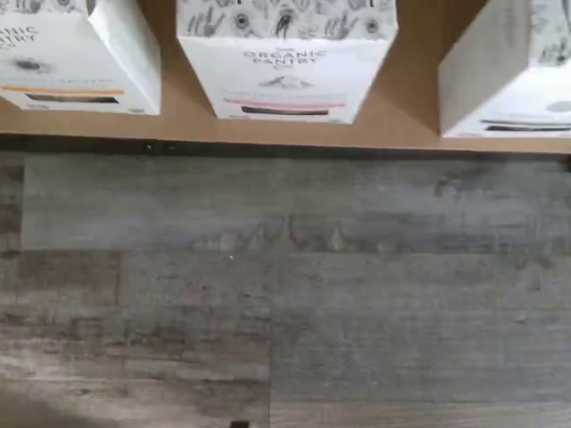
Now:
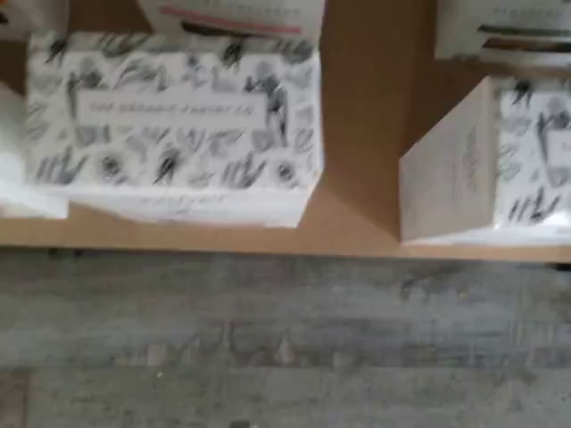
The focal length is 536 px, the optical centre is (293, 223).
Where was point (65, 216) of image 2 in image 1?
[158, 113]
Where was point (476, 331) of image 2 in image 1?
[501, 223]
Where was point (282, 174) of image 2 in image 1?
[369, 27]
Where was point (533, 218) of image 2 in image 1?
[558, 60]
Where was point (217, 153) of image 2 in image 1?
[321, 11]
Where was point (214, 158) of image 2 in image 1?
[319, 15]
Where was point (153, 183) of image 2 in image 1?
[273, 34]
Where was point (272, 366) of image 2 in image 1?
[326, 252]
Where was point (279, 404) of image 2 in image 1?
[332, 282]
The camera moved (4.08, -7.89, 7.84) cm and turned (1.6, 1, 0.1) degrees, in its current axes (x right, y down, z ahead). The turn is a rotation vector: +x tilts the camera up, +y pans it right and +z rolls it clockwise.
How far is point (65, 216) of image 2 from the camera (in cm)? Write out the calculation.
Same point in image 1: (158, 113)
Lens distortion: small
Corrected for the turn = (158, 113) rotated by (-1.6, -1, -0.1) degrees = (149, 128)
Disparity in y = 128 - 216 = -88 px
Pixels from centre = 128 - 223 = -95 px
Depth = (focal length * move down - pixels from centre * move ahead) / disparity = (536 * (-7.89) - (-95) * 7.84) / (-88) = (-4229.04 - (-744.8)) / (-88) = -3484.24 / (-88) = 39.6 cm
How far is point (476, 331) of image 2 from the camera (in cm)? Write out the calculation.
Same point in image 1: (501, 223)
Lens distortion: small
Corrected for the turn = (501, 223) rotated by (-1.6, -1, -0.1) degrees = (490, 238)
Disparity in y = 238 - 331 = -93 px
Pixels from centre = 238 - 223 = 15 px
Depth = (focal length * move down - pixels from centre * move ahead) / disparity = (536 * (-7.89) - 15 * 7.84) / (-93) = (-4229.04 - 117.6) / (-93) = -4346.64 / (-93) = 46.7 cm
